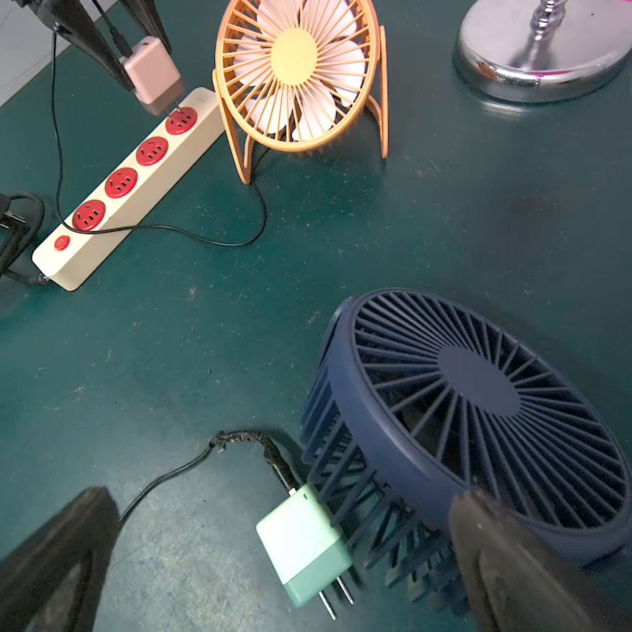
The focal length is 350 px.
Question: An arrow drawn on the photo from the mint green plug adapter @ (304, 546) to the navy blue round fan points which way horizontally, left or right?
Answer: Right.

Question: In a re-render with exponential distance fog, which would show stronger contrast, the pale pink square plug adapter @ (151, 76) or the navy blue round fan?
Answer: The navy blue round fan.

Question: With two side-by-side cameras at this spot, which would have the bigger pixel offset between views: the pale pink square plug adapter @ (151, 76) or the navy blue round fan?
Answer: The navy blue round fan.

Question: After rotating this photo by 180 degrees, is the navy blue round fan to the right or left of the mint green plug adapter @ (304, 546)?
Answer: Left.

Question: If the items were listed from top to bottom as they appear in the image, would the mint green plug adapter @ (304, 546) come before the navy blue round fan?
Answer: No.

